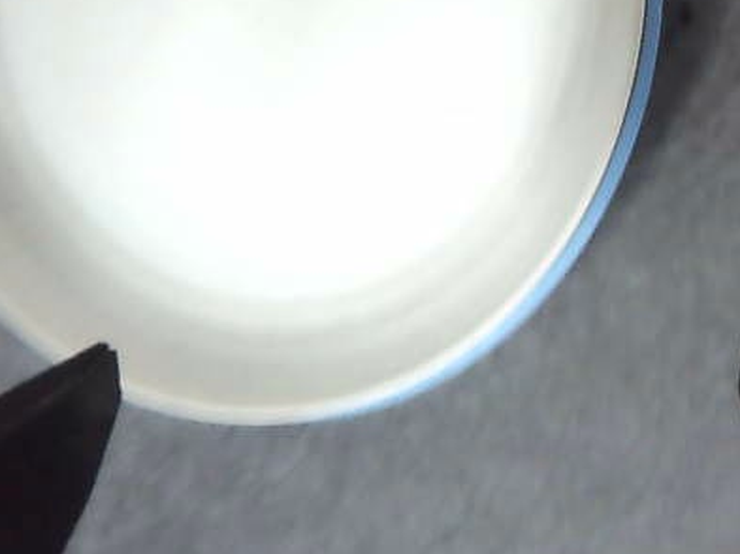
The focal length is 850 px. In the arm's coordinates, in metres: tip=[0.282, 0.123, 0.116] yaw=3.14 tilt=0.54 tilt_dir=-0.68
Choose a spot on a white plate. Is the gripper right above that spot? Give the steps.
White plate: pixel (260, 16)
Where the gripper would land: (591, 274)
Offset right in the picture: about -0.085 m
Offset up in the picture: about 0.065 m
Picture right, in the arm's axes = (cos(yaw), sin(yaw)) = (cos(3.14), sin(3.14)) = (-1.000, 0.002)
Picture up, in the arm's axes = (-sin(yaw), cos(yaw)) = (-0.002, -1.000)
Move = offset right * picture right + offset up * picture up = -0.085 * (-1.000, 0.002) + 0.065 * (-0.002, -1.000) = (0.085, -0.065) m
New position = tip + move = (0.282, 0.123) + (0.085, -0.065) = (0.367, 0.058) m
Length of the move = sqrt(0.085^2 + (-0.065)^2) = 0.107 m
Lined up (within 0.02 m)? 0.107 >= 0.02, so no
